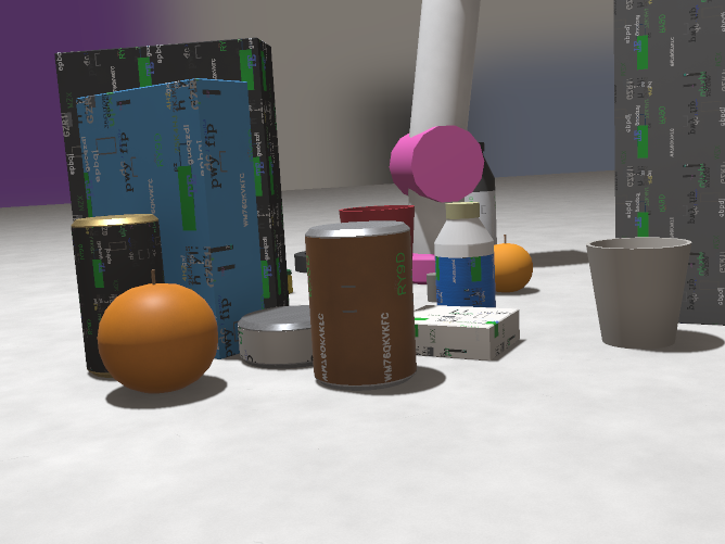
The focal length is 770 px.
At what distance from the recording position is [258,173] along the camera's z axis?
2.489ft

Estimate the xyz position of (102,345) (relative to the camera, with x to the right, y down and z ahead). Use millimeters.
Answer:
(-176, 50, 525)

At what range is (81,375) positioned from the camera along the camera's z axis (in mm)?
610

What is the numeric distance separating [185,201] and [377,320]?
213 millimetres

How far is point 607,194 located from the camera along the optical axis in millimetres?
2631

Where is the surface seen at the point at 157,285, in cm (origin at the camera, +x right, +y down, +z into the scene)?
(-14.3, 0.9, 54.2)

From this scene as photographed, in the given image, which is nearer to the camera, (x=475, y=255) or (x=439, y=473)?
(x=439, y=473)

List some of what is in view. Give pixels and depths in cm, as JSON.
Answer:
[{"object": "box", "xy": [465, 331], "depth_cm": 58.9}, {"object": "can", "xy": [361, 304], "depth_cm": 51.4}]

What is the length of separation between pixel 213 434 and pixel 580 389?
23.5cm

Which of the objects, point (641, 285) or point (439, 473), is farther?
point (641, 285)

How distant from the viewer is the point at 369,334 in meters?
0.52

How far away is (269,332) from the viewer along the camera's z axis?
1.932 feet

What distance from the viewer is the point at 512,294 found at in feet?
2.81

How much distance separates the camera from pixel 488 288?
683mm

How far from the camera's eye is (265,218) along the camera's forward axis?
0.76 meters

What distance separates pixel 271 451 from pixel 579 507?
6.63 inches

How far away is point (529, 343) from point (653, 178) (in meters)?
0.18
